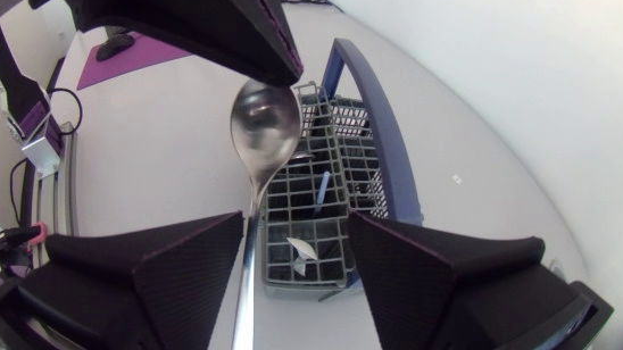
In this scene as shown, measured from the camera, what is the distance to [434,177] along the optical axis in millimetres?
429

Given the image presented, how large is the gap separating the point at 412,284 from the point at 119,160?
0.44 meters

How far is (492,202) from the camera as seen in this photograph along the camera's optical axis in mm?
419

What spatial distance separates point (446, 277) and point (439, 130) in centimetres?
53.2

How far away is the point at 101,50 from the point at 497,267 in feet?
2.66

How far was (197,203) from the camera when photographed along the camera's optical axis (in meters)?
0.33

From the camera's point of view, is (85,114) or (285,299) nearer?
(285,299)

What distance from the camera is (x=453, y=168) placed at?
451 mm

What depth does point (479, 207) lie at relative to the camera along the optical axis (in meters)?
0.41

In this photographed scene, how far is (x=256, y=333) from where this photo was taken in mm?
252

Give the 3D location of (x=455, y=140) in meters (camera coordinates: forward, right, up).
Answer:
(0.500, 0.315, 0.069)

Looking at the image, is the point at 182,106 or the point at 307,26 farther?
the point at 307,26

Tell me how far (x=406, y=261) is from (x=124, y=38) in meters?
0.79

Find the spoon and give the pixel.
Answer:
(262, 127)

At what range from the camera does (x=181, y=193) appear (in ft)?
1.09

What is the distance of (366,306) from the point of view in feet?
0.95

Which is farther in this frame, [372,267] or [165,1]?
[372,267]

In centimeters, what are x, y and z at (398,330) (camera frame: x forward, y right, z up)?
(7.4, 3.0, -5.4)
